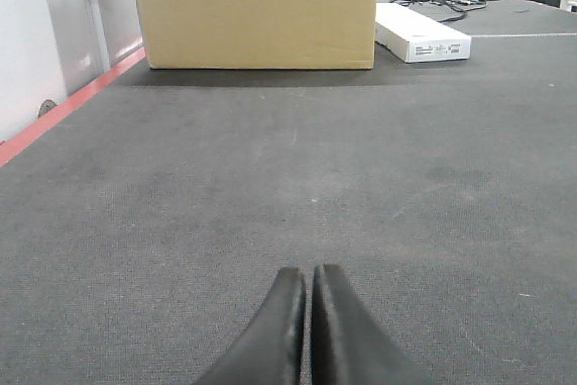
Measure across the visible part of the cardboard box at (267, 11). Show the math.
Physical size ~ 43.5 cm
Edges: (139, 11), (374, 11)
Size in the image = 374 - 139 = 235 px
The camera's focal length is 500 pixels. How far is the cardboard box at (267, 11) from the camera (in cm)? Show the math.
Distance from the camera = focal length * physical size / size in the image = 500 * 43.5 / 235 = 92.6 cm
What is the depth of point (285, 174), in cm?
55.4
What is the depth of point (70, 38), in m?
0.906
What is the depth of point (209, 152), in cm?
61.3
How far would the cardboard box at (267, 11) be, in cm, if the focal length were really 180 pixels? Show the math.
Distance from the camera = focal length * physical size / size in the image = 180 * 43.5 / 235 = 33.3 cm
